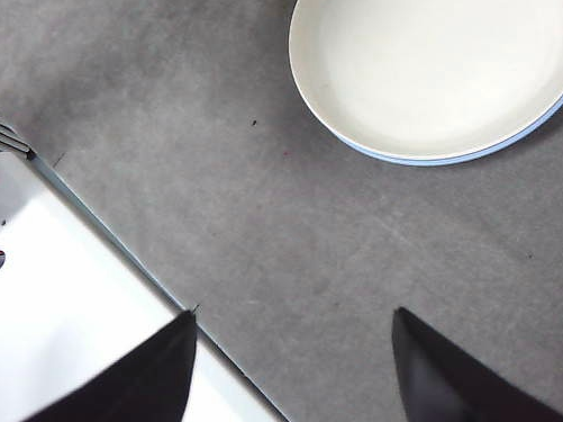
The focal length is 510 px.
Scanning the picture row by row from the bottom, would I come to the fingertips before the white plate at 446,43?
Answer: Yes.
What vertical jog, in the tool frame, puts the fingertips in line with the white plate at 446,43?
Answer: Move the gripper 0.048 metres up.
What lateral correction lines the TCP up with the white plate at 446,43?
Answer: 0.112 metres right, roughly.
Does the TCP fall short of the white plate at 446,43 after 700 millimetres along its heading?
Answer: no
